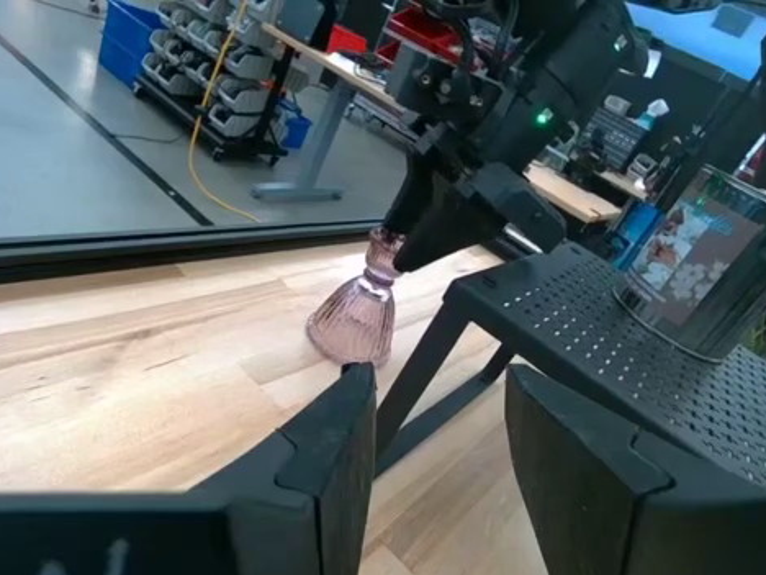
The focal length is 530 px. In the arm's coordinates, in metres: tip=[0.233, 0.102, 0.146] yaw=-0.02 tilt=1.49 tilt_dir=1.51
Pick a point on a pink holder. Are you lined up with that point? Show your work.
Pink holder: at (360, 307)
Where the gripper would land, going straight down: below the picture
Gap right in the picture ≈ 0.014 m
Gap up in the picture ≈ 0.260 m
Picture right, in the arm's axes = (cos(yaw), sin(yaw)) = (cos(-0.02), sin(-0.02)) = (1.000, -0.020)
Picture up, in the arm's axes = (-sin(yaw), cos(yaw)) = (0.020, 1.000)
Move = gap right × picture right + gap up × picture up = 0.014 × (1.000, -0.020) + 0.260 × (0.020, 1.000) = (0.019, 0.260) m
Goal = tip + move = (0.233, 0.102) + (0.019, 0.260) = (0.252, 0.362) m
Distance to move = √(0.019² + 0.260²) = 0.261 m
Lined up (within 0.02 m)? 0.261 ≥ 0.02, so no
